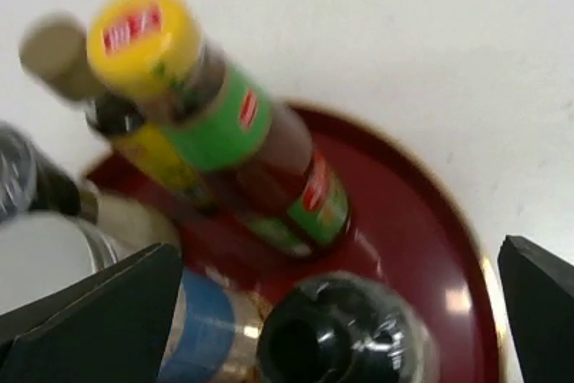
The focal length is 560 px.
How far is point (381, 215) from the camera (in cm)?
32.2
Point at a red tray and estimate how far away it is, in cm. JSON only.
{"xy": [409, 239], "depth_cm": 31.3}
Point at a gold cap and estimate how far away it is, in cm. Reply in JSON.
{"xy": [51, 50], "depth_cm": 21.4}
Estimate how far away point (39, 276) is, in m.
0.177
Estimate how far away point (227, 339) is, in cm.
26.5
